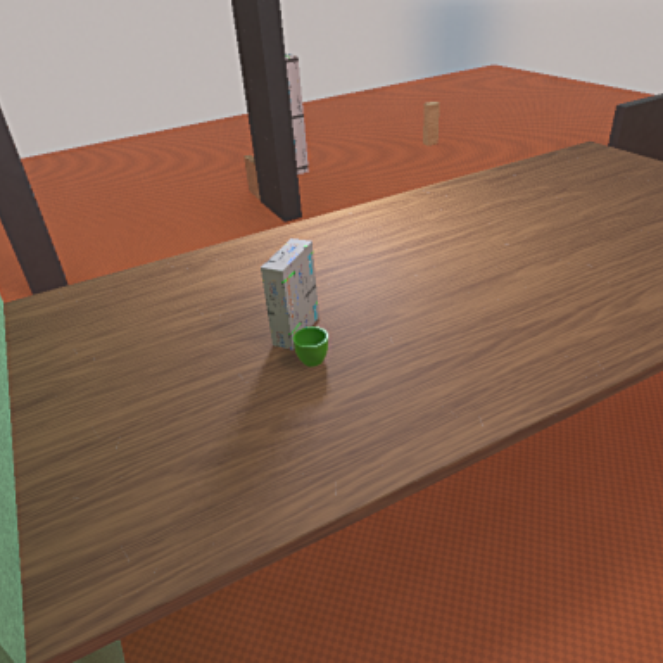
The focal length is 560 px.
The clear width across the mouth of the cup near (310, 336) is 0.062 m.
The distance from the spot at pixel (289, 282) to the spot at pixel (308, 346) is 0.135 m.
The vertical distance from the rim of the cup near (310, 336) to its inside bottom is 0.050 m.
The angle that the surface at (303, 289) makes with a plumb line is 0 degrees.
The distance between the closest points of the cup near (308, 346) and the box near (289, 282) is 0.021 m.
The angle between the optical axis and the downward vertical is 55 degrees.
